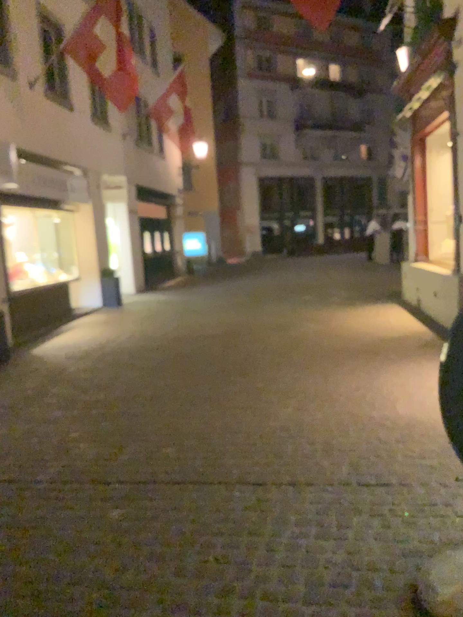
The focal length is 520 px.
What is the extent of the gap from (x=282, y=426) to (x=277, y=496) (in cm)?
104

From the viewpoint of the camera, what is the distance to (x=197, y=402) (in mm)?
4754

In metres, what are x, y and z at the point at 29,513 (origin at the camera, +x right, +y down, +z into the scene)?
(-1.19, 1.25, 3.10)

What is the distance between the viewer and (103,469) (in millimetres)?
3564

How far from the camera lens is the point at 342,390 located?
4.55m

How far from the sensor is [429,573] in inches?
83.4

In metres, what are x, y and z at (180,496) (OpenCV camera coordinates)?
(-0.29, 1.14, 3.07)

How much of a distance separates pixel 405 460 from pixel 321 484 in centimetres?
56

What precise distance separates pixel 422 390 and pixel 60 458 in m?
2.87

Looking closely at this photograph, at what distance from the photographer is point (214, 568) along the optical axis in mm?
2379

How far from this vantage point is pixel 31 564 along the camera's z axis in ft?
8.57

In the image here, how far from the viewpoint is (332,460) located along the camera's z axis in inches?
130

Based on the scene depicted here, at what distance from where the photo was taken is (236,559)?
2.42 metres

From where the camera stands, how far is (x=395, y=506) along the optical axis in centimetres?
268

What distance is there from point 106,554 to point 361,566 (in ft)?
4.06

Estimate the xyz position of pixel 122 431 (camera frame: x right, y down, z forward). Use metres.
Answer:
(-0.87, 1.05, 4.24)
